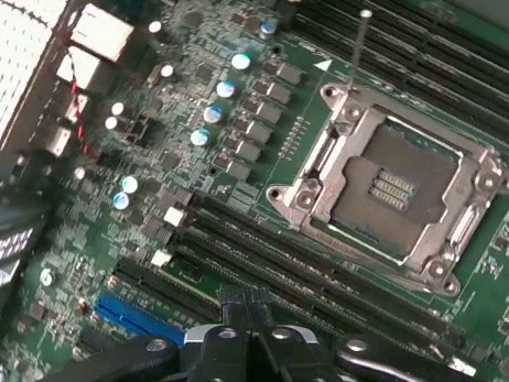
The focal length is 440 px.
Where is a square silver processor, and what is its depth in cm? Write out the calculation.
Location: (392, 191)
Edge pixels: (313, 146), (473, 232)
Size in the image = √((473 - 313)² + (232 - 146)²) = 182 px
True size ≈ 8.5 cm
Distance from the camera = focal length × true size / size in the image = 440 × 8.5 / 182 = 20.5 cm
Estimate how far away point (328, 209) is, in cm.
20.4
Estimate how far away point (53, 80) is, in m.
0.197
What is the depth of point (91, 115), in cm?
21.6
